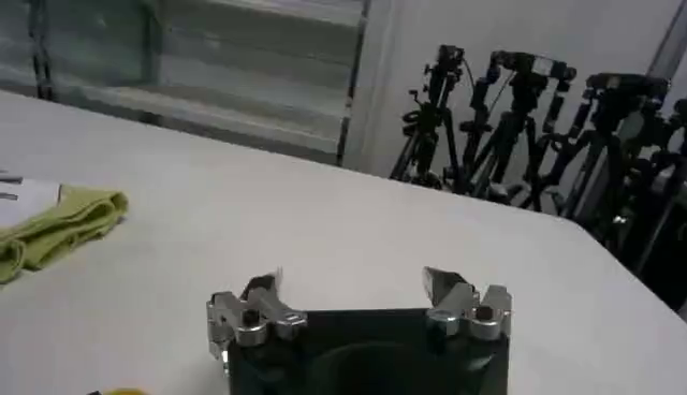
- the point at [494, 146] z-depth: 1.15m
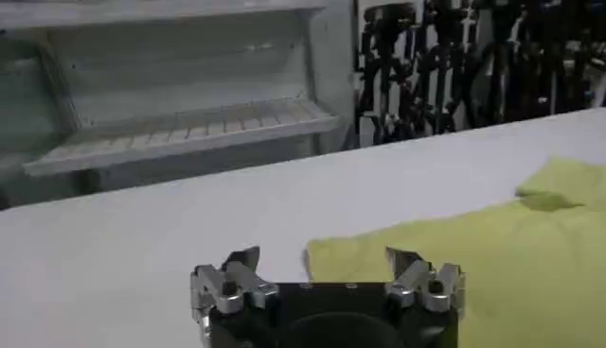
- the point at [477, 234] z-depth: 0.32m
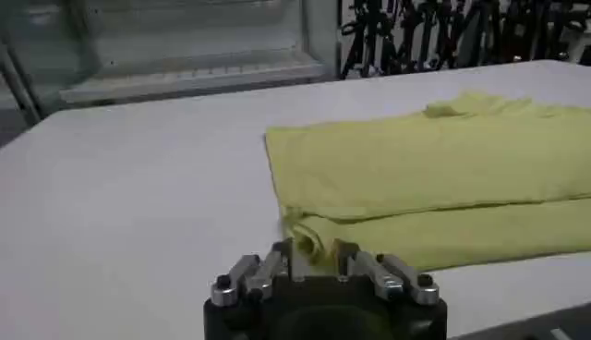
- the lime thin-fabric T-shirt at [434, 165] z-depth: 0.36m
